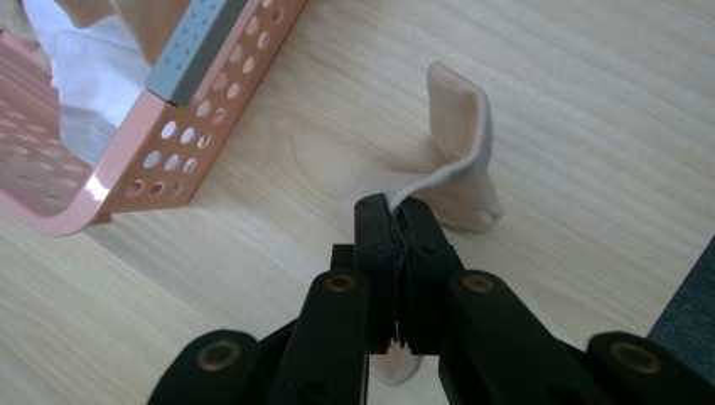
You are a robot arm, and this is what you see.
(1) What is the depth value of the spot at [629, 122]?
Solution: 186 mm
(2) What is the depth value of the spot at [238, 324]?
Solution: 210 mm
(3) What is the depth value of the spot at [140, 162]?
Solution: 153 mm
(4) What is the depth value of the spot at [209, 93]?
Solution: 169 mm
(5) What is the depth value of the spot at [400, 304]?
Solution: 86 mm
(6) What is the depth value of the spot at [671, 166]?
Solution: 184 mm
